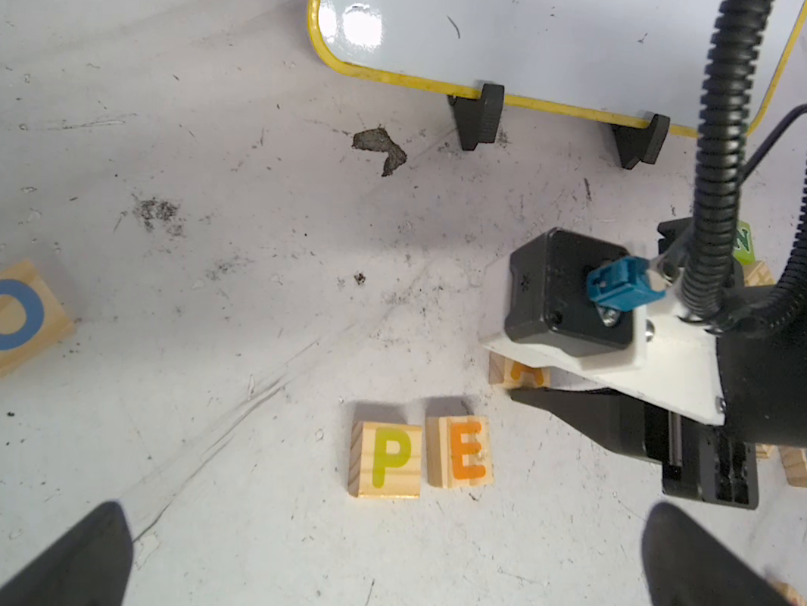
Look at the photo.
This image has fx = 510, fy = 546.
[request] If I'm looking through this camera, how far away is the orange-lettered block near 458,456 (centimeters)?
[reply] 24.4 centimeters.
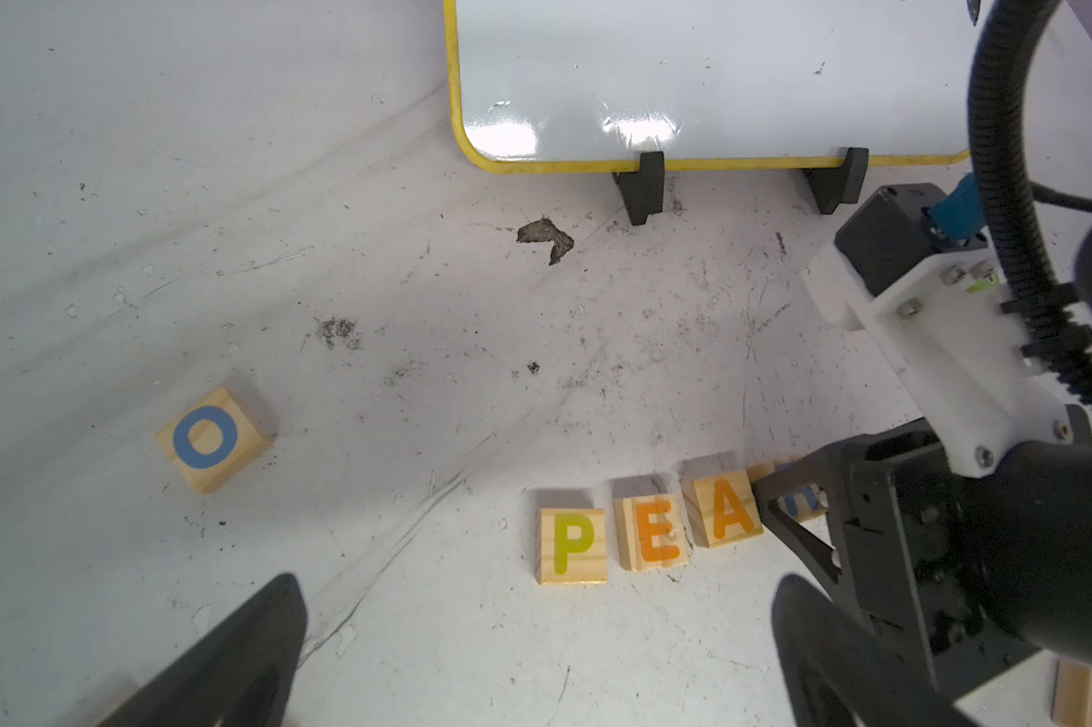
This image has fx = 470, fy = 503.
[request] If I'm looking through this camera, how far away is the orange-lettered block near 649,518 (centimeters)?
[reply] 21.8 centimeters.
